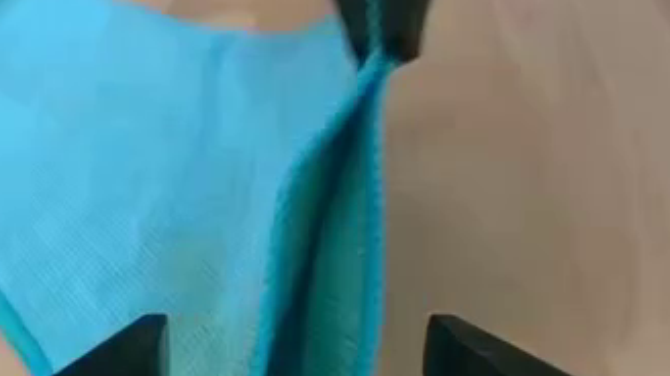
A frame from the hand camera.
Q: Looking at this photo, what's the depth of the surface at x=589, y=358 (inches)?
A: 6.3 in.
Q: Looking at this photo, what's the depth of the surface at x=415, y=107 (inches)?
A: 9.4 in.
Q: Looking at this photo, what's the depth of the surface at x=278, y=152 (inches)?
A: 9.4 in.
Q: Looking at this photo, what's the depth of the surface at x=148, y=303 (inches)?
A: 8.2 in.
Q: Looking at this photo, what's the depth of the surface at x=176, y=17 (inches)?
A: 13.3 in.
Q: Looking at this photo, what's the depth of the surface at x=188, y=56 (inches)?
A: 11.8 in.
